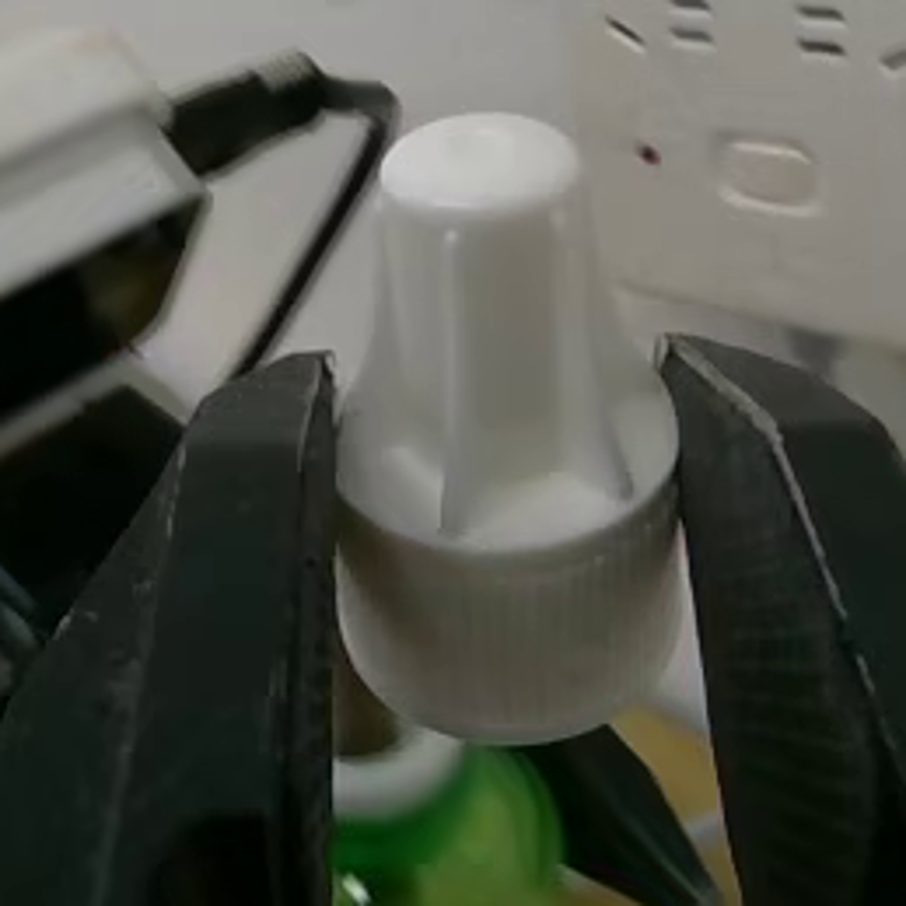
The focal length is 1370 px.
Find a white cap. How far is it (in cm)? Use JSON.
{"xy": [491, 411], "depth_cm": 9.1}
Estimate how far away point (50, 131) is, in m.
0.152
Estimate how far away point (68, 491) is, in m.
0.193
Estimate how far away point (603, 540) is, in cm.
9.2
